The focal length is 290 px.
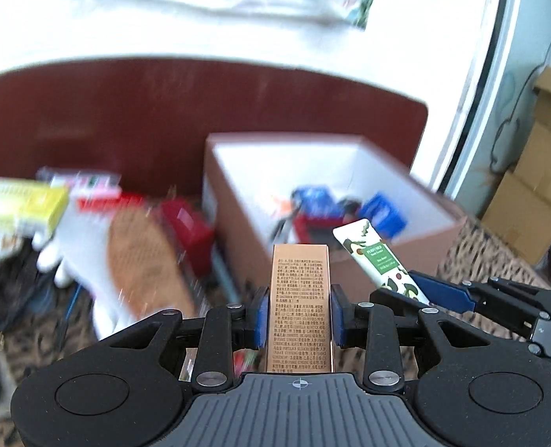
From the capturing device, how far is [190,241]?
0.316 m

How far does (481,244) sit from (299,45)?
0.557 m

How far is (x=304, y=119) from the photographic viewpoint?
1.565 ft

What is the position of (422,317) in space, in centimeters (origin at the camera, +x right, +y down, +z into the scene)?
(4.9, 3.2, 8.7)

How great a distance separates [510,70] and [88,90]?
1204 mm

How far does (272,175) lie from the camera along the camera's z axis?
1.646 ft

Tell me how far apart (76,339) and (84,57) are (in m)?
0.352

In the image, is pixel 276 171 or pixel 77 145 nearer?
pixel 77 145

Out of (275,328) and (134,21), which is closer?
(275,328)

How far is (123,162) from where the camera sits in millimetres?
389

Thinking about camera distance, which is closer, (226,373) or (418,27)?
(226,373)

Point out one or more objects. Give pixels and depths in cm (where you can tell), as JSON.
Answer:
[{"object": "white glove", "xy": [81, 254], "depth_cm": 26.2}, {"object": "bagged insole", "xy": [144, 263], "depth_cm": 28.1}, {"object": "slim gold carton", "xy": [300, 305], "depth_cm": 13.5}, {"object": "yellow-green carton", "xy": [23, 203]}, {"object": "red box", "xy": [187, 227], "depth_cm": 33.1}, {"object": "open brown box", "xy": [345, 278]}]

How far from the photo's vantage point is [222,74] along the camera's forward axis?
38.1 cm

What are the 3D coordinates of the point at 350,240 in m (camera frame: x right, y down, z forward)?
(0.053, 0.012, 0.204)

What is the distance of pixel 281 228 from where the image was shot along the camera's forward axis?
427 millimetres

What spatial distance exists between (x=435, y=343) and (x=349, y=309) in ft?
0.142

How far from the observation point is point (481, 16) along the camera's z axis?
524 mm

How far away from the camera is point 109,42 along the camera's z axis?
30.0cm
